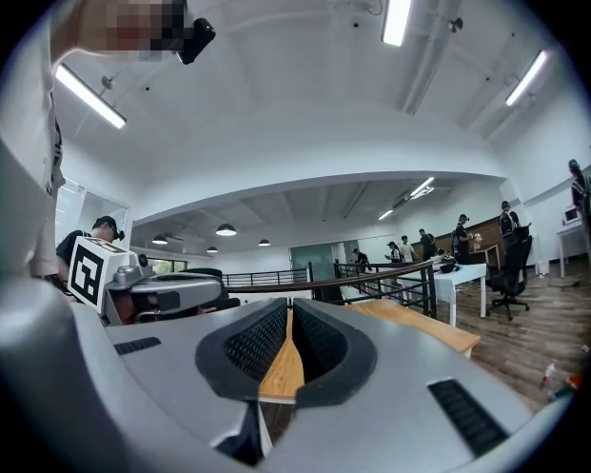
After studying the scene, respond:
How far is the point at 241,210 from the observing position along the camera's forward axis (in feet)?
17.756

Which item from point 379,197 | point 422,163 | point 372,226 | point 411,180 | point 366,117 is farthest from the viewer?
point 372,226

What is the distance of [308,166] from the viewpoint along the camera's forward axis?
1.646 meters

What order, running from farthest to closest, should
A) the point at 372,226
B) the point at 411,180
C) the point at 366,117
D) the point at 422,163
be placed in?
1. the point at 372,226
2. the point at 411,180
3. the point at 366,117
4. the point at 422,163

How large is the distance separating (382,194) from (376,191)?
406mm

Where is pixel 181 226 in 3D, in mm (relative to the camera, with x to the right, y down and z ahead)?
(-5109, -394, 5431)

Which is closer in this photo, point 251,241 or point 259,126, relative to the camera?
point 259,126

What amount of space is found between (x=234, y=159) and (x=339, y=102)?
196.9 centimetres

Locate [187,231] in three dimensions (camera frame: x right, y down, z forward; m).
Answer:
(-5.012, -0.190, 5.720)

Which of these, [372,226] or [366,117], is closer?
[366,117]

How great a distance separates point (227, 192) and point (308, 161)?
110.5cm

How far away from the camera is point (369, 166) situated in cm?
156.1

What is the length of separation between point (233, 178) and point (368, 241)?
21.881 feet

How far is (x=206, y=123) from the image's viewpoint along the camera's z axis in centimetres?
197.7

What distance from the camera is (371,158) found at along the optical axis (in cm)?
158.0

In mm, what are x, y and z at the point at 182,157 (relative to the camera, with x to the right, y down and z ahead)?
(-2045, -1413, 1982)

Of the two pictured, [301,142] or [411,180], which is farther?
[411,180]

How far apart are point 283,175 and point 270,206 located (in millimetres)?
3811

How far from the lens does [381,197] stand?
5.134 metres

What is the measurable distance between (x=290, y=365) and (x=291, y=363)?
0.060 feet

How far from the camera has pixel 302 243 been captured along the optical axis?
278.58 inches

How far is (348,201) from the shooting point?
5.484 meters

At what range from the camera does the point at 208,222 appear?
593.5 centimetres
